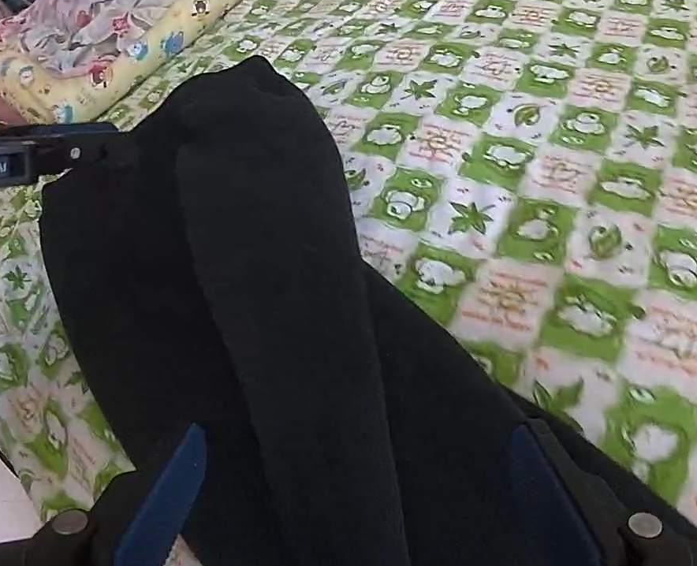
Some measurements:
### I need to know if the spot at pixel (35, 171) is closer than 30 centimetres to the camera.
Yes.

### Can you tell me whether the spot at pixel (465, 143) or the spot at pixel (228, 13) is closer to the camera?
spot at pixel (465, 143)

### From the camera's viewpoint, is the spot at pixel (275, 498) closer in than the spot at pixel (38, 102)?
Yes.

